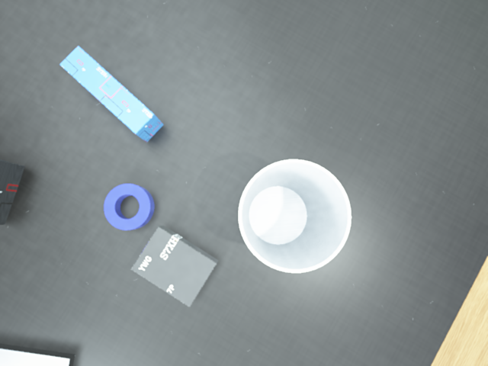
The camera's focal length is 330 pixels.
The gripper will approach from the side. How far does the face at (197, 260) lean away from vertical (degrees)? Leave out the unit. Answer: 90
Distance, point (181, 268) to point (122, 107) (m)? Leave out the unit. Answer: 0.212
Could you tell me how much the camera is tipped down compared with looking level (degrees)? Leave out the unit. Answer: 84
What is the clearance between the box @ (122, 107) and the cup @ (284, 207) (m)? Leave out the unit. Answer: 0.152
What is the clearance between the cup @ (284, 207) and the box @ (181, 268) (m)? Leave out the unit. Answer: 0.054
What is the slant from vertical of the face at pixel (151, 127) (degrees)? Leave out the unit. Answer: 0
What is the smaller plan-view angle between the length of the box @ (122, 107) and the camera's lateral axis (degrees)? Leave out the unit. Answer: 42
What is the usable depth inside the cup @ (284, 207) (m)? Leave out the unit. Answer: 0.145
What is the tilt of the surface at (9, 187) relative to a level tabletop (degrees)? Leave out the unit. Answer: 90
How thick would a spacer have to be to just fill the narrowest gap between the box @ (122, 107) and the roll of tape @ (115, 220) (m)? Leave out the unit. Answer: 0.060
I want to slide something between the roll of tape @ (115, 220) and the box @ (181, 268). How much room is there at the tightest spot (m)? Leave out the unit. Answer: 0.019
